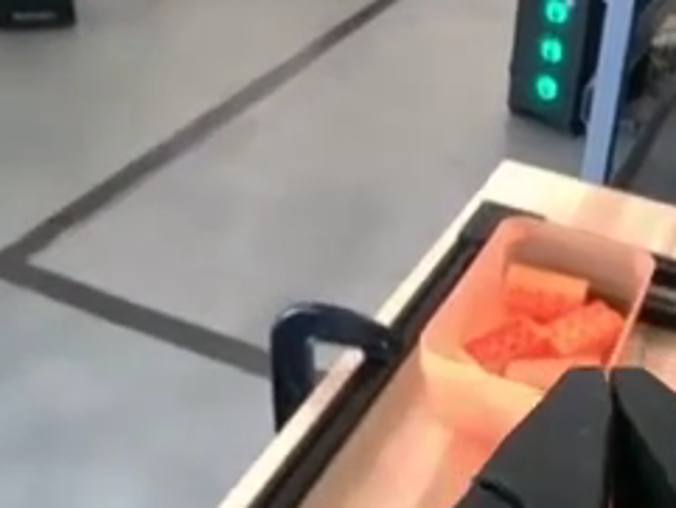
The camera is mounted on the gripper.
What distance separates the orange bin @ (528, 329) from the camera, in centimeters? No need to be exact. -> about 68 cm
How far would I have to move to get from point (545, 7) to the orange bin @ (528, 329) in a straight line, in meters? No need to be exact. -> about 2.05 m
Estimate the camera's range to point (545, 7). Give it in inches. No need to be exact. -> about 100 in
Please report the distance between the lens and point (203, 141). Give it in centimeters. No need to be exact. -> about 271 cm
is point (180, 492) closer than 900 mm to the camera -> no
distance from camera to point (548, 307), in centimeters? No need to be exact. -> about 71 cm
